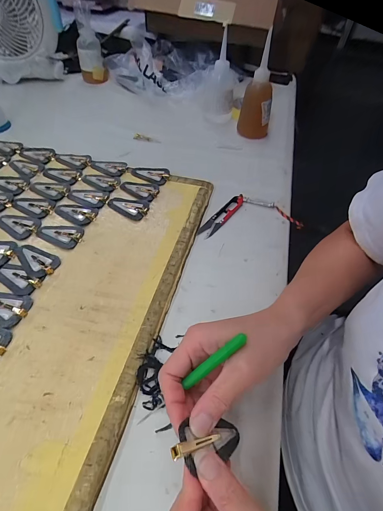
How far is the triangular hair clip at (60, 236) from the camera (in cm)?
39.7
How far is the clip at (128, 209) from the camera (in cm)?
43.4
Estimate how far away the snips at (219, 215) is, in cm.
44.3
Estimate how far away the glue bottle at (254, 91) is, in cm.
56.4
